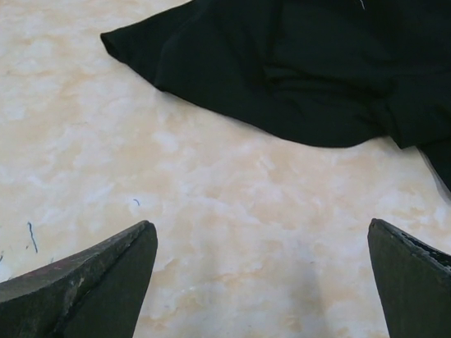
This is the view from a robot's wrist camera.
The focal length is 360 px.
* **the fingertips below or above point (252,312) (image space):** above
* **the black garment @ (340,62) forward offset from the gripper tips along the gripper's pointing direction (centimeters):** 17.9
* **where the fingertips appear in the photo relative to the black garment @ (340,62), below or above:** below
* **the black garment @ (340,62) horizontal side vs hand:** right
